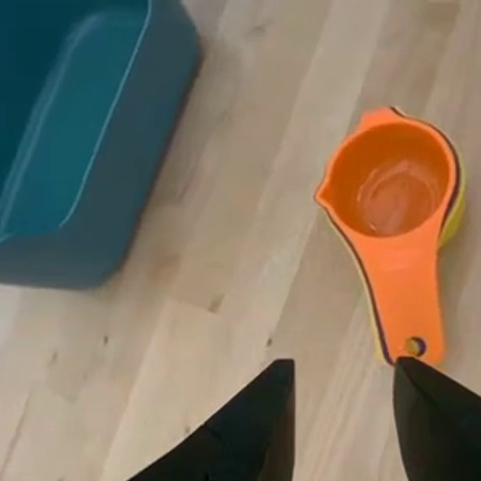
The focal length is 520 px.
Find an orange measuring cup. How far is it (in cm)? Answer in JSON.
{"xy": [389, 194], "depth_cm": 31.8}
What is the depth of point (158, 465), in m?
0.07
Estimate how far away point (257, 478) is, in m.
0.06
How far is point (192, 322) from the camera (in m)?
0.37
